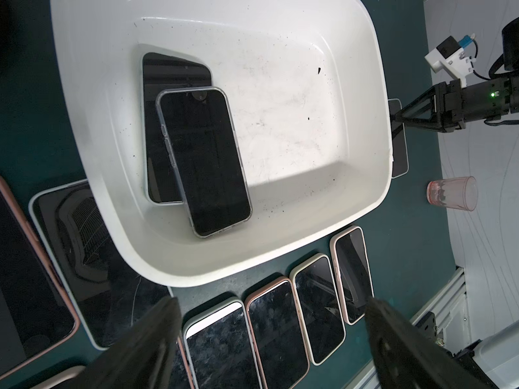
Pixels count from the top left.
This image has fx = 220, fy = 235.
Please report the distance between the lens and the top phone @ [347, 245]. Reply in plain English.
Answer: The camera is 37 cm from the top phone @ [347, 245].
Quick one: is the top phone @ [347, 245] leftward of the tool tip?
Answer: No
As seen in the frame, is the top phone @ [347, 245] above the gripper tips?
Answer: Yes.
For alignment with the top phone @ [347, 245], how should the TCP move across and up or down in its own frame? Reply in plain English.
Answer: To center the top phone @ [347, 245] on the tool axis, the gripper moves 12 cm to the right and 16 cm down.
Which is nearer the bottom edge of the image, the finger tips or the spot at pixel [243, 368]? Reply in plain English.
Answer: The spot at pixel [243, 368] is closer to the bottom edge than the finger tips.
